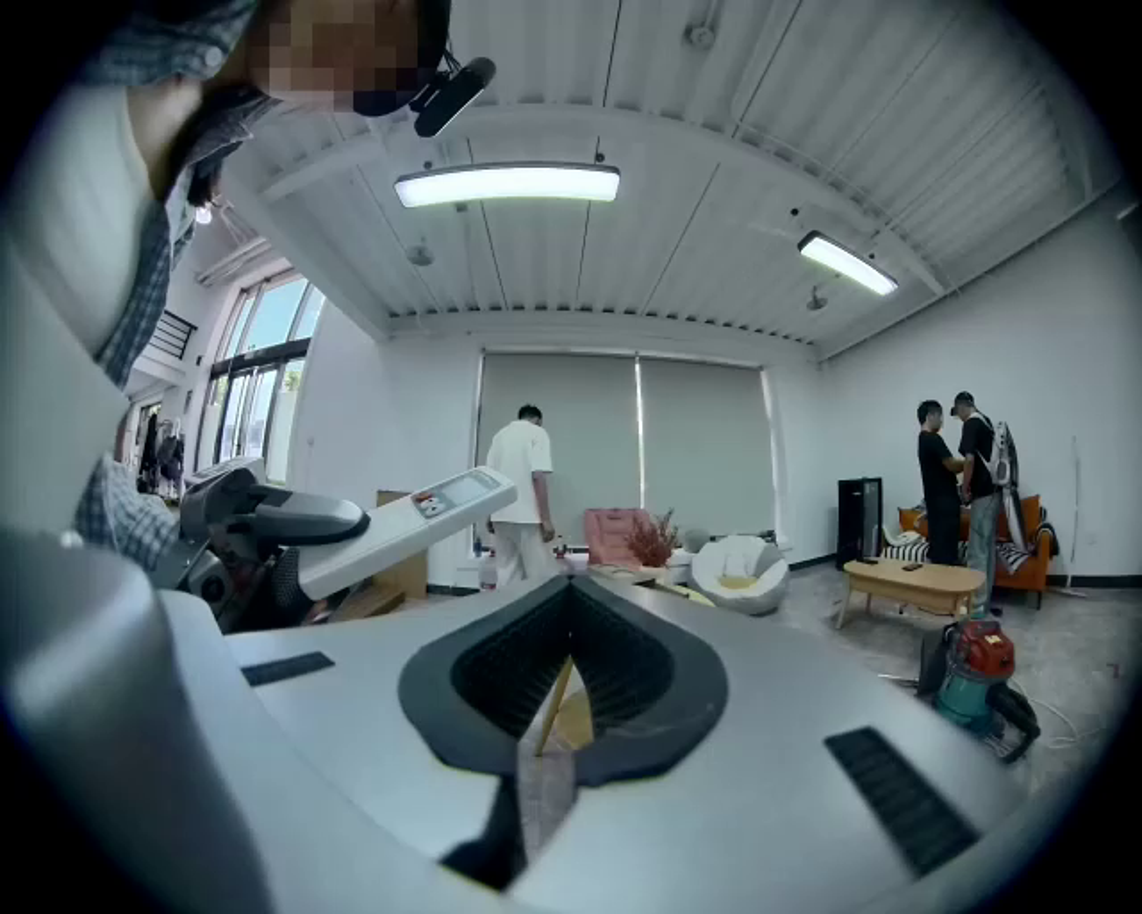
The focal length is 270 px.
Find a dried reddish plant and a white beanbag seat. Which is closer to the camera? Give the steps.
Dried reddish plant: pixel (652, 543), depth: about 89.9 cm
White beanbag seat: pixel (743, 572), depth: about 214.7 cm
Comparison: 89.9 < 214.7
Closer: dried reddish plant
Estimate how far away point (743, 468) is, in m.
2.879
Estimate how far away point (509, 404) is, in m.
2.859
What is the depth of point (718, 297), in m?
2.351
